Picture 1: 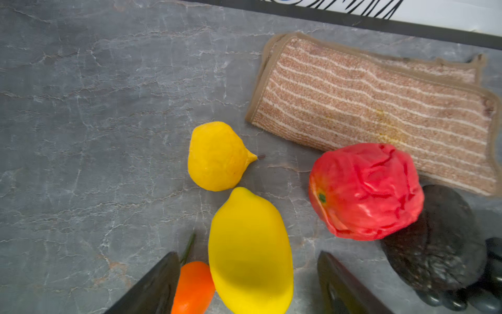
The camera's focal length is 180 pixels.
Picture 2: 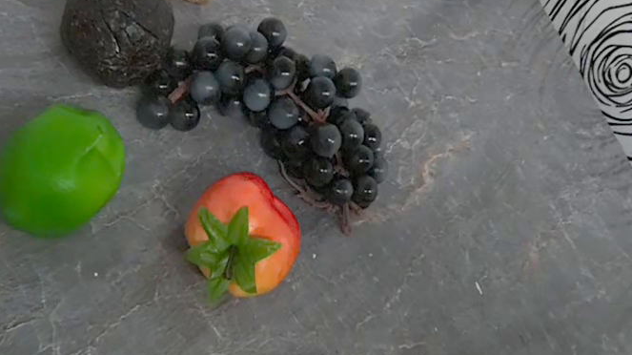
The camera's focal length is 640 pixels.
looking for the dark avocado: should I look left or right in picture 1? right
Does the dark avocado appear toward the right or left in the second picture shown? left
